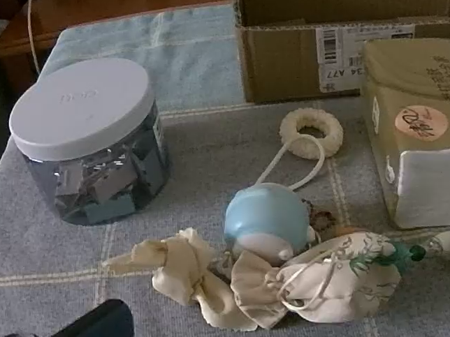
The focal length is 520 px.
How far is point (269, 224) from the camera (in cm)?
25.8
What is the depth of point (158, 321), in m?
0.262
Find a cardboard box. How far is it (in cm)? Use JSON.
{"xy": [284, 10], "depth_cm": 48.0}
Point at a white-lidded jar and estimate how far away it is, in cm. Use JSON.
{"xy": [86, 130], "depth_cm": 27.7}
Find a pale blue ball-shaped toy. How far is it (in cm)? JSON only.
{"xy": [265, 218], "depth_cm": 25.9}
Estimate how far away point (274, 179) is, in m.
0.340
